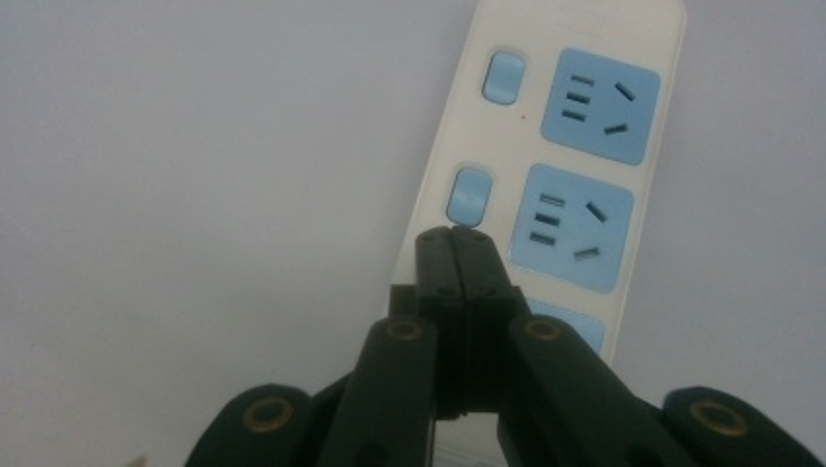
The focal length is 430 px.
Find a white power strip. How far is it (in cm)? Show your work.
Position in the image: (542, 158)
Edges: (442, 118), (648, 182)
Size in the image = √((648 - 442)² + (182 - 118)²) = 216 px
Physical size ≈ 7.0 cm
Depth = focal length × physical size / size in the image = 430 × 7.0 / 216 = 13.9 cm
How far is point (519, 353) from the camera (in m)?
0.07
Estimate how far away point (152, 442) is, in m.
0.15
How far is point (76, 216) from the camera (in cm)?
16.1
